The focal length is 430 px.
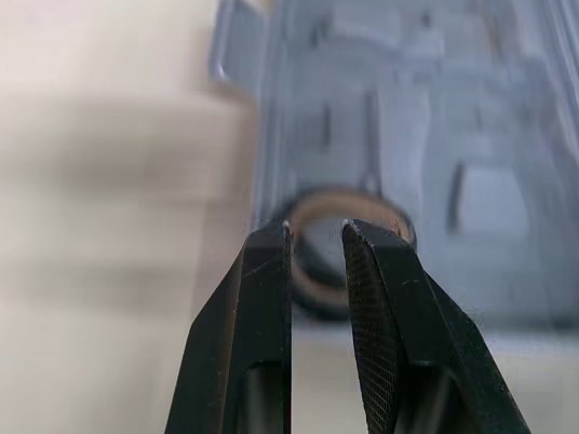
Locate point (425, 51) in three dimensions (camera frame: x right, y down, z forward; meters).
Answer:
(0.057, -0.070, 0.179)

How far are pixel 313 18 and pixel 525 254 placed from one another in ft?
0.410

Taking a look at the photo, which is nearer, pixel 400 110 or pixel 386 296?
pixel 386 296

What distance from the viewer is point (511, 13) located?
18.7 centimetres

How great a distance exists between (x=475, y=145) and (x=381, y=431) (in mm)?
128

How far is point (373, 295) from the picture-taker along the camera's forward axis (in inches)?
2.84

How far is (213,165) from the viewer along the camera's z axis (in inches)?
6.16

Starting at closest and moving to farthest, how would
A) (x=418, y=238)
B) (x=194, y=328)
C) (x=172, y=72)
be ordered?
(x=194, y=328)
(x=418, y=238)
(x=172, y=72)

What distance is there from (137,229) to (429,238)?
10.1cm

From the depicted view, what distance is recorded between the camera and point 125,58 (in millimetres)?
172

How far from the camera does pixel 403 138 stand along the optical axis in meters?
0.162

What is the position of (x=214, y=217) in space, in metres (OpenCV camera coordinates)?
(-0.026, 0.000, 0.149)

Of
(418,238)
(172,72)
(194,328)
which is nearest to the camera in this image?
(194,328)

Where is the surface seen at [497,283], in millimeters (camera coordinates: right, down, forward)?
(70, 22, 145)

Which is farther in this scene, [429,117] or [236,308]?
[429,117]

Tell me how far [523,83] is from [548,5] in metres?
0.042

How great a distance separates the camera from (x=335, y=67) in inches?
6.72

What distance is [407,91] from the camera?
0.170 metres

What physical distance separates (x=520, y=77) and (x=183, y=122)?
14.0 centimetres

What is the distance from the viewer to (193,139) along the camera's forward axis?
0.525 ft

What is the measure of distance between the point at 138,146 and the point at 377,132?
9.1 cm

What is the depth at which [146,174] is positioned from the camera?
15.5 centimetres

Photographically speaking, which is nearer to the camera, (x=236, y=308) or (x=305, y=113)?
(x=236, y=308)
